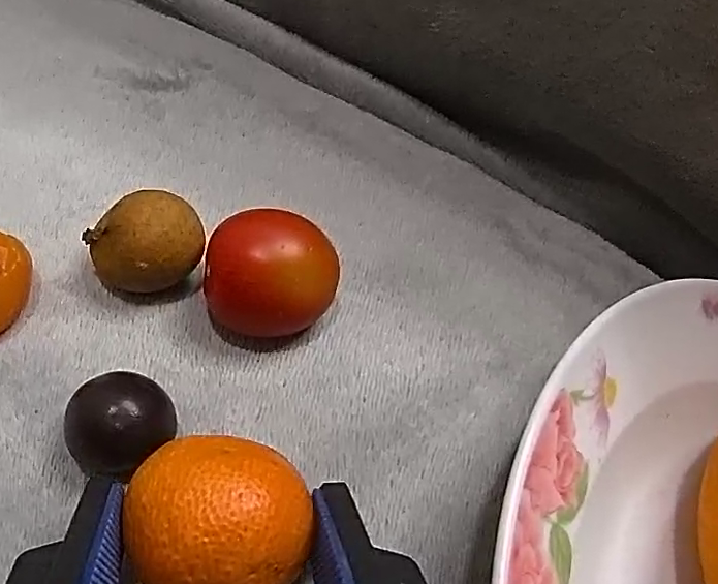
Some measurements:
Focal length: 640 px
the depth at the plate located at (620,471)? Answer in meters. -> 0.142 m.
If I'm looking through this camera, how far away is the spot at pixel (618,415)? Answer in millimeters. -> 144 mm.
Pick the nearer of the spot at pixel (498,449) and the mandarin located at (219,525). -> The mandarin located at (219,525).
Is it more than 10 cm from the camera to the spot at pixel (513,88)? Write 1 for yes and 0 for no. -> 1
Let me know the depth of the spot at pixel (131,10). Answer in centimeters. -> 24.2 cm.
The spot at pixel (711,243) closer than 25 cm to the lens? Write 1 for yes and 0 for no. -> 1
